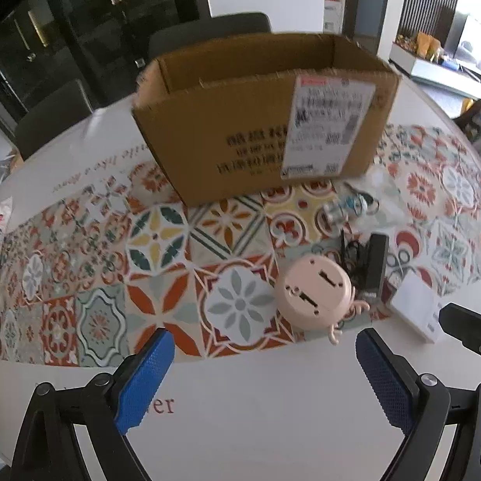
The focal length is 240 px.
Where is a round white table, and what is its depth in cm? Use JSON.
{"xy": [268, 428], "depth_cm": 19.0}
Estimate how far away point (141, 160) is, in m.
0.31
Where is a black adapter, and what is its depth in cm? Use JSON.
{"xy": [375, 265], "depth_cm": 20.9}
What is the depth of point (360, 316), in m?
0.22
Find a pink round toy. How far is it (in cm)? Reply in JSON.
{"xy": [315, 298], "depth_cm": 19.5}
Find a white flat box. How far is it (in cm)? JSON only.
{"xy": [418, 308], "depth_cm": 20.2}
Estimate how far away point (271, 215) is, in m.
0.26
